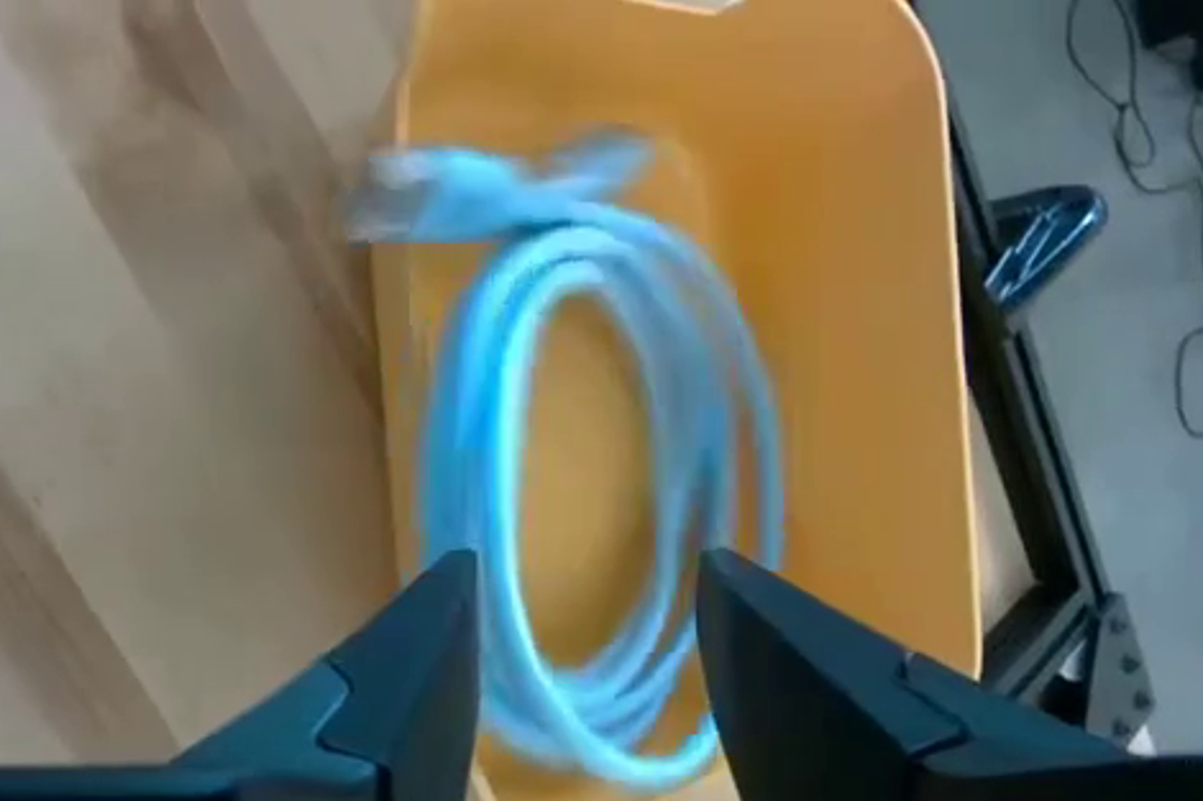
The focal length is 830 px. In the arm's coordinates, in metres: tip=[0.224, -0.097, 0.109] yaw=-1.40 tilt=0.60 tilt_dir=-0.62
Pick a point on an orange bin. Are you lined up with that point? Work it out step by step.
Orange bin: at (838, 303)
Where the gripper would land, going straight down: (364, 546)
Offset right in the image ≈ 0.125 m
Offset up in the image ≈ 0.070 m
Image right, in the arm's axes = (cos(yaw), sin(yaw)) = (cos(-1.40), sin(-1.40)) = (0.170, -0.985)
Image up, in the arm's axes = (-sin(yaw), cos(yaw)) = (0.985, 0.170)
Move = offset right × image right + offset up × image up = 0.125 × (0.170, -0.985) + 0.070 × (0.985, 0.170) = (0.090, -0.111) m
Goal = tip + move = (0.224, -0.097) + (0.090, -0.111) = (0.314, -0.208) m
Distance to move = √(0.090² + (-0.111)²) = 0.143 m
Lined up (within 0.02 m)? 0.143 ≥ 0.02, so no
